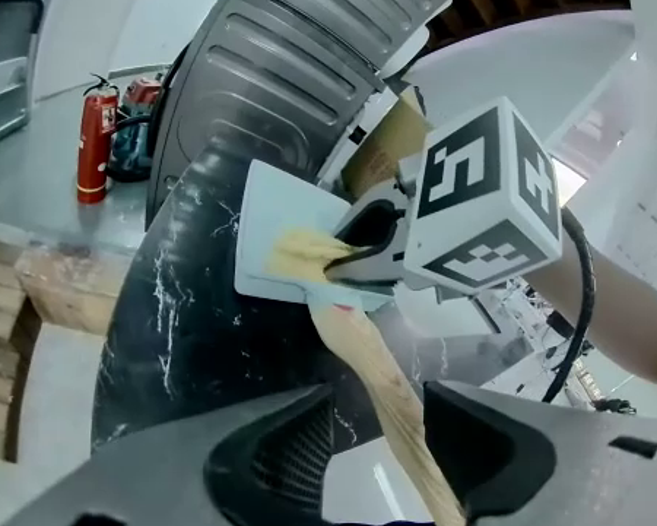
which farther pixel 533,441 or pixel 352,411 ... pixel 352,411
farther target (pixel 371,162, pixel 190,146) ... pixel 371,162
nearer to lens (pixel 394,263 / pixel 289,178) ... pixel 394,263
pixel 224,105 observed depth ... 22 in
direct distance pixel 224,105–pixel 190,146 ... 6 in
